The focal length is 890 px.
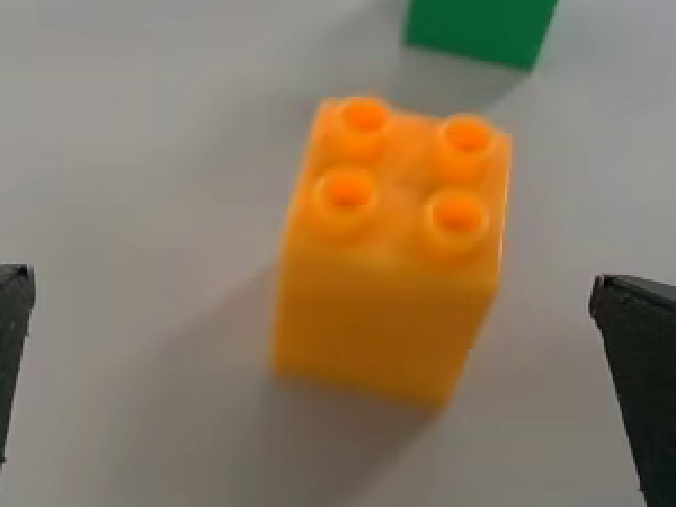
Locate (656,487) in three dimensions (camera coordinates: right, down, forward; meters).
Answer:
(0.031, 0.023, 0.090)

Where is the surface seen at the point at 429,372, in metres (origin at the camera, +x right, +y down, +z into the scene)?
(0.014, 0.019, 0.146)

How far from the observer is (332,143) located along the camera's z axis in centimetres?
14.1

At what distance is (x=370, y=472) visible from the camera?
145 millimetres

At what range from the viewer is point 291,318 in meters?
0.143

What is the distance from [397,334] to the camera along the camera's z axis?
0.459ft

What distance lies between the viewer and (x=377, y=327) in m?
0.140

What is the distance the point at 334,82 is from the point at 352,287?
0.086 metres

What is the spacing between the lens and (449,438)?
14.8 centimetres

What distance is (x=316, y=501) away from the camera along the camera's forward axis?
141mm

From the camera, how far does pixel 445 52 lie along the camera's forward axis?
8.41 inches

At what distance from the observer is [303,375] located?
15.5cm

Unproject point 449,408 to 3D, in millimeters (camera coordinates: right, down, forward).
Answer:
(18, 26, 152)
